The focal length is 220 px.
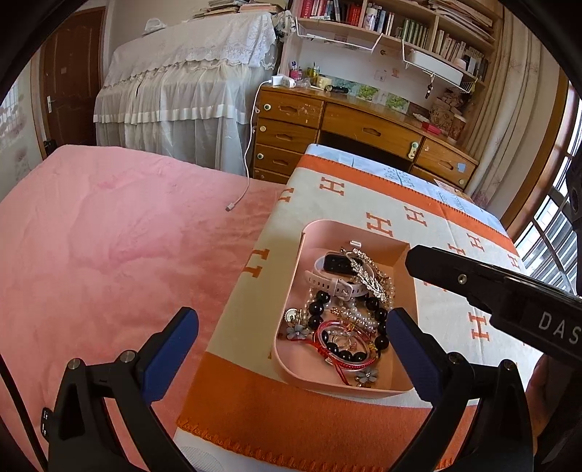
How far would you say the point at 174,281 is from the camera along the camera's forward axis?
36.7cm

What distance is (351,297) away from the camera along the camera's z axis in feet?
0.706

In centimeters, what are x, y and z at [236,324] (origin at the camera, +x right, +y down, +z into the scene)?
(-5.2, 7.7, 20.6)

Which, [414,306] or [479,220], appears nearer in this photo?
[414,306]

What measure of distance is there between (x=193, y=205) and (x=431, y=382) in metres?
0.558

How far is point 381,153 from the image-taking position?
0.991m

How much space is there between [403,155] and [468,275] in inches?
42.38

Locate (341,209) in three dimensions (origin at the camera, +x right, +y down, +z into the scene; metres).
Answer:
(0.084, -0.061, 0.356)

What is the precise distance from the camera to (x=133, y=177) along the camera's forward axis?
56.7 centimetres

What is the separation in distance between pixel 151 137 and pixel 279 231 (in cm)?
139.1

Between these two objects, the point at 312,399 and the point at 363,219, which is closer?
the point at 312,399

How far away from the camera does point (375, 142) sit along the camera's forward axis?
94.4 centimetres

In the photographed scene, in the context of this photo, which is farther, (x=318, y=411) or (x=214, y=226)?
(x=214, y=226)

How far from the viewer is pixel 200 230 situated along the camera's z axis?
1.506 ft

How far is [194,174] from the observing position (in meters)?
0.606

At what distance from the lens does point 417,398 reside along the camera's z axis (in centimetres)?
16.4

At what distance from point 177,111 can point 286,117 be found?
2.102ft

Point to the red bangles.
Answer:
[342, 343]
